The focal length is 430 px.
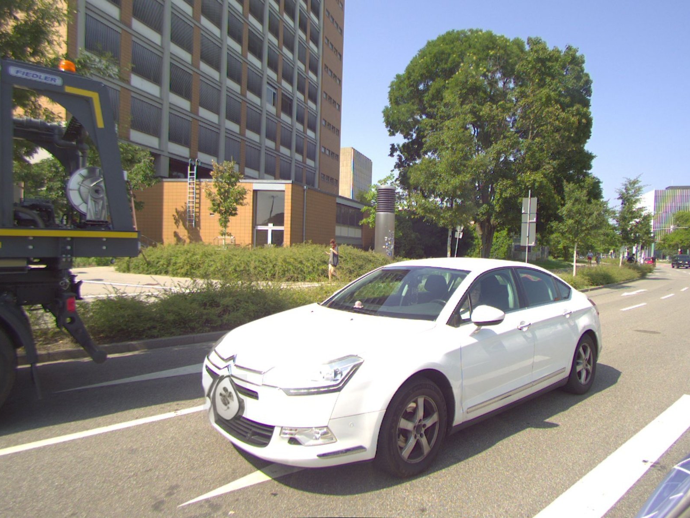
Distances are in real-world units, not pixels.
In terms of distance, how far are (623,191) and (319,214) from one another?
2131 centimetres

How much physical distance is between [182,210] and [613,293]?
2362 cm

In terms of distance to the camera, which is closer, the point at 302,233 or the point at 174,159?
the point at 302,233

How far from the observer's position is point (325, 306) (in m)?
4.39

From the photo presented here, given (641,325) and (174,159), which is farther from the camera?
(174,159)

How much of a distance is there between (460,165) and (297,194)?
1408 centimetres

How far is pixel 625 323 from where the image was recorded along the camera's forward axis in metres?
9.65

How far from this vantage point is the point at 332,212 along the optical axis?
30284 millimetres

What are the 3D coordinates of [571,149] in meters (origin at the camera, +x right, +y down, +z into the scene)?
(16.44, -7.65, 31.04)

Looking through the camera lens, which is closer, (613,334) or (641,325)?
(613,334)

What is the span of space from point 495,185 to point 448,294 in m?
31.6

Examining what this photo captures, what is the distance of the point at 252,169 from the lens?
140ft

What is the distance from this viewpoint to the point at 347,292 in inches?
179

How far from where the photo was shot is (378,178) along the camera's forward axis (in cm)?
2496

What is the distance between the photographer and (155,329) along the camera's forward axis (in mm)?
6930

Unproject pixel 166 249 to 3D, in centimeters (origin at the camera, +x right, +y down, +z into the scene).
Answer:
(-788, -40, 1889)

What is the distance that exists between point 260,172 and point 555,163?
27281 mm

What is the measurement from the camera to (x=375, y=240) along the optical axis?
2043 centimetres

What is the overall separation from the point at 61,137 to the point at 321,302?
3.84 meters

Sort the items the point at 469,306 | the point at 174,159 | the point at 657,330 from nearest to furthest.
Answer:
the point at 469,306 → the point at 657,330 → the point at 174,159

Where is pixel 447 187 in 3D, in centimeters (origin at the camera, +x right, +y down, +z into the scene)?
(306, -206, 1272)

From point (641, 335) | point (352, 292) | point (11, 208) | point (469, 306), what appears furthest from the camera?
point (641, 335)

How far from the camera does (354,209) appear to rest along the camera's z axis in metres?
34.4
